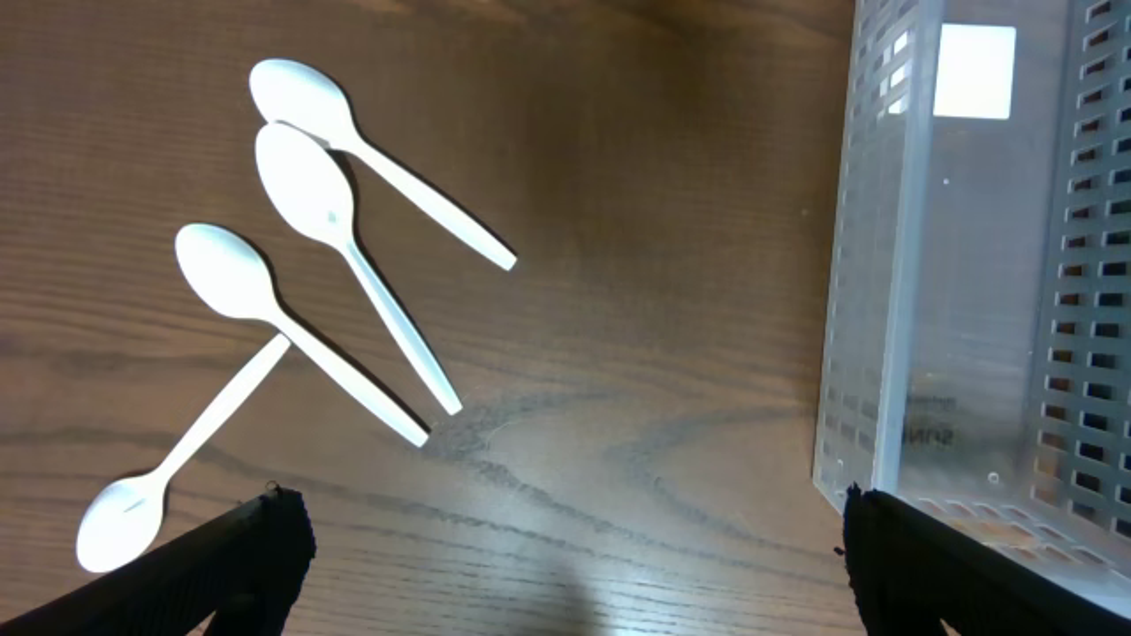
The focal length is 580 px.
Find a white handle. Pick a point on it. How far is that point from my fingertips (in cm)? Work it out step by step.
Where the fingertips would meet: pixel (564, 522), depth ≈ 9.5 cm
White handle: pixel (410, 341), depth ≈ 29.3 cm
Forward = object depth - fingertip depth = 29.3 - 9.5 = 19.8 cm
Right of the fingertips ≈ -8.0 cm
Down from the fingertips ≈ -2.2 cm
Total distance = sqrt(forward^2 + right^2 + down^2) = sqrt(19.8^2 + (-8.0)^2 + (-2.2)^2) = 21.5 cm
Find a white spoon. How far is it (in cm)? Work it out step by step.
Pixel: (308, 188)
Opposite edges: (263, 126), (458, 399)
Apparent span = sqrt((458 - 263)^2 + (399 - 126)^2) = 335 px
Physical span ≈ 16.8 cm
Distance = focal length * physical span / apparent span = 580 * 16.8 / 335 = 29.1 cm
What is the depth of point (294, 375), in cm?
29.6
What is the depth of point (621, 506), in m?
0.29
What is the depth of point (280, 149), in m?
0.28
